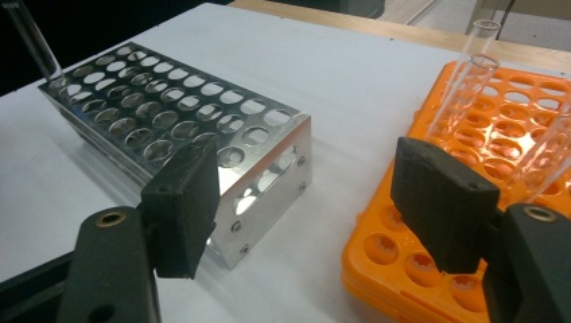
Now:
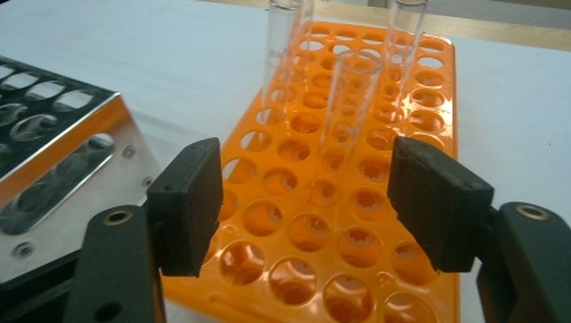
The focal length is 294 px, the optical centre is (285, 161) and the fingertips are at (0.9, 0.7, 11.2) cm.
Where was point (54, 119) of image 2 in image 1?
[268, 130]
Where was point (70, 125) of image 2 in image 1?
[281, 137]
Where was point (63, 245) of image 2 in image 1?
[252, 227]
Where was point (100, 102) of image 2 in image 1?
[298, 121]
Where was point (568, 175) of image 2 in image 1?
out of view
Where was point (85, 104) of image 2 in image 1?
[288, 121]
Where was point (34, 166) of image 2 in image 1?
[260, 165]
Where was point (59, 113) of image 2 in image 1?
[271, 126]
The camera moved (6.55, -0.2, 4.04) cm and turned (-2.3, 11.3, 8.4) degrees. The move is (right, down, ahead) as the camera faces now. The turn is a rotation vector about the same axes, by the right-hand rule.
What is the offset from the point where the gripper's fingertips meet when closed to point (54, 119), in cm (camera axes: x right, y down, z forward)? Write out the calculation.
Match in image 1: (268, 130)
Lens distortion: small
Corrected for the turn = (268, 130) rotated by (2.3, -11.3, -8.4) degrees = (203, 124)
Disparity in x = 203 - 54 = 149 px
Pixels from centre = 203 - 285 = -82 px
Depth = (focal length * move right - pixels from centre * move ahead) / disparity = (294 * 6.55 - (-82) * 4.04) / 149 = (1925.7 - (-331.28)) / 149 = 2256.98 / 149 = 15.1 cm
Right of the camera: about -12.0 cm
Down from the camera: about -2.2 cm
From the fingertips = (right, down, depth) - fingertips = (-12.0, -2.2, 15.1) - (0.9, 0.7, 11.2) = (-12.9, -2.9, 3.9) cm
Between the fingers? no
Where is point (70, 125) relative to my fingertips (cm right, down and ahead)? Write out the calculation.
Match in image 1: (281, 137)
Lens distortion: small
Corrected for the turn = (281, 137) rotated by (2.3, -11.3, -8.4) degrees = (218, 130)
Disparity in x = 218 - 70 = 148 px
Pixels from centre = 218 - 285 = -67 px
Depth = (focal length * move right - pixels from centre * move ahead) / disparity = (294 * 6.55 - (-67) * 4.04) / 148 = (1925.7 - (-270.68)) / 148 = 2196.38 / 148 = 14.8 cm
Right of the camera = (x - centre x) * depth / focal length = (70 - 285) * 14.8 / 294 = -10.8 cm
Down from the camera = (y - centre y) * depth / focal length = (125 - 161) * 14.8 / 294 = -1.8 cm
From the fingertips = (right, down, depth) - fingertips = (-10.8, -1.8, 14.8) - (0.9, 0.7, 11.2) = (-11.7, -2.5, 3.6) cm
Between the fingers? no
